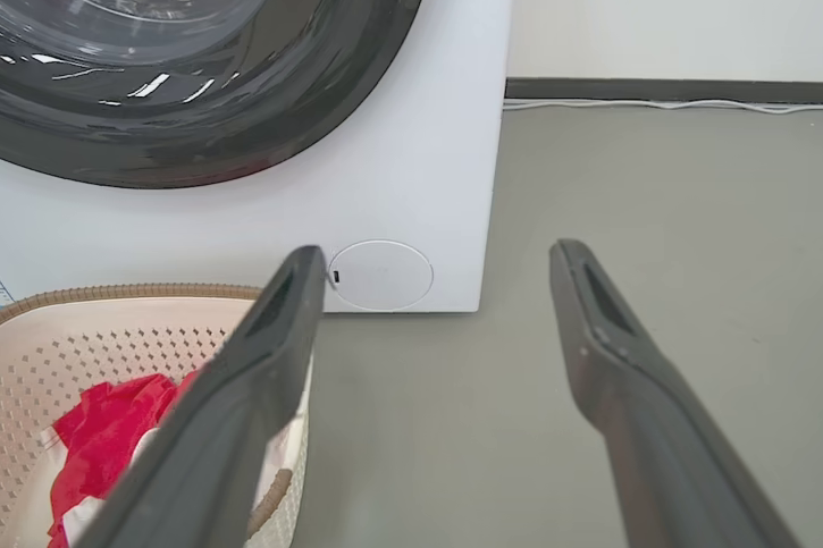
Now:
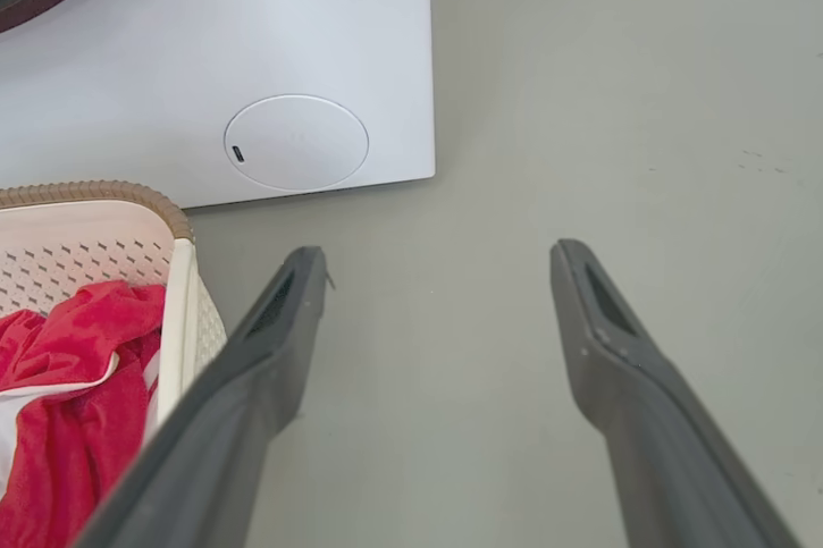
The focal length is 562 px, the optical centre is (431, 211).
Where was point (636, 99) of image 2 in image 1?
[648, 267]
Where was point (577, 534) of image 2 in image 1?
out of view
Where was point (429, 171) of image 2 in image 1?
[474, 307]
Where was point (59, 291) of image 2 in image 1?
[190, 362]
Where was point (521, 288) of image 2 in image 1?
[542, 410]
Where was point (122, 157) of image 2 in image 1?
[252, 267]
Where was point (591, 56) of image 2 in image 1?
[614, 229]
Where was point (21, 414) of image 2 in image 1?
hidden
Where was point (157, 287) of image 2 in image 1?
hidden
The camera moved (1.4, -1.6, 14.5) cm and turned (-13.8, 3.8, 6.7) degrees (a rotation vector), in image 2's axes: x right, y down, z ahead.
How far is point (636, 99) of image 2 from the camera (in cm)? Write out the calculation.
Match in image 1: (648, 267)
Lens distortion: small
With the camera's turn undone = (648, 267) rotated by (13.8, -3.8, -6.7) degrees = (605, 108)
Disparity in x = 605 - 636 = -31 px
Pixels from centre = 605 - 431 = 174 px
Depth = (focal length * move right - pixels from centre * move ahead) / disparity = (562 * 1.4 - 174 * 14.5) / (-31) = (786.8 - 2523) / (-31) = -1736.2 / (-31) = 56.0 cm
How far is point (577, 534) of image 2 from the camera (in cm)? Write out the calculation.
Match in image 1: out of view, so can't triangulate
Depth: about 35.5 cm
